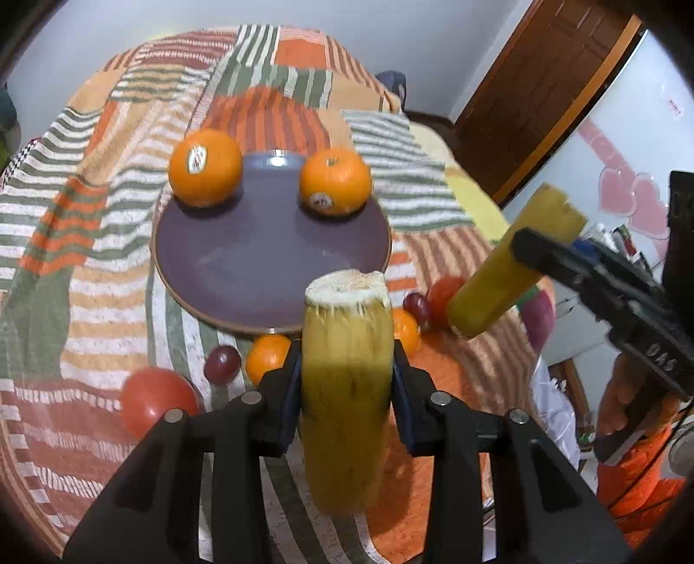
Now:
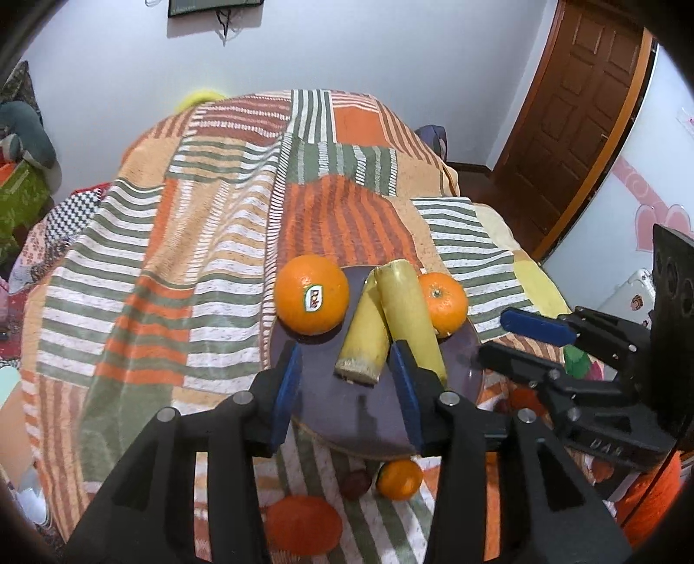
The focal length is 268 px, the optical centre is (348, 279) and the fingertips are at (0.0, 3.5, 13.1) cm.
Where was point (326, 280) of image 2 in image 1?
[215, 146]
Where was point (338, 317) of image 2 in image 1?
[227, 185]
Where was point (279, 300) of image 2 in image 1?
[171, 170]
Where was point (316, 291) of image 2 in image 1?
[200, 153]
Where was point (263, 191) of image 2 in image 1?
[189, 100]
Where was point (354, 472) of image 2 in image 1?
[220, 348]
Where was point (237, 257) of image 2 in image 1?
[152, 152]
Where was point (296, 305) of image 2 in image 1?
[181, 169]
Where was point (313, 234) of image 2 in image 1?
[229, 131]
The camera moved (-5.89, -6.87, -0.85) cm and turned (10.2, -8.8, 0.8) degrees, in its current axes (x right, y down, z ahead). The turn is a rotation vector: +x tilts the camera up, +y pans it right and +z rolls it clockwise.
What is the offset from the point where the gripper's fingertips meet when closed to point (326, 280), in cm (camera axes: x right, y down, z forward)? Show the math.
Same point in image 1: (215, 146)
Lens distortion: too large to triangulate
Estimated depth: about 20.6 cm
Right of the camera = (x - centre x) * depth / focal length = (326 - 348) * 20.6 / 268 = -1.7 cm
Down from the camera = (y - centre y) * depth / focal length = (280 - 279) * 20.6 / 268 = 0.1 cm
Offset = (right, down, depth) - fingertips = (-1.7, 0.1, 20.6) - (0.0, 3.5, 13.1) = (-1.7, -3.4, 7.5) cm
If I closed now, would that point be between the fingertips? no
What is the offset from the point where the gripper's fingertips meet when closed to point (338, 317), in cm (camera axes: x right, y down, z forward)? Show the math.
Same point in image 1: (227, 185)
Lens distortion: too large to triangulate
Estimated depth: about 21.3 cm
Right of the camera = (x - centre x) * depth / focal length = (338 - 348) * 21.3 / 268 = -0.8 cm
Down from the camera = (y - centre y) * depth / focal length = (317 - 279) * 21.3 / 268 = 3.0 cm
Offset = (right, down, depth) - fingertips = (-0.8, 3.0, 21.3) - (0.0, 3.5, 13.1) = (-0.8, -0.5, 8.2) cm
If I closed now, would that point be between the fingertips? no
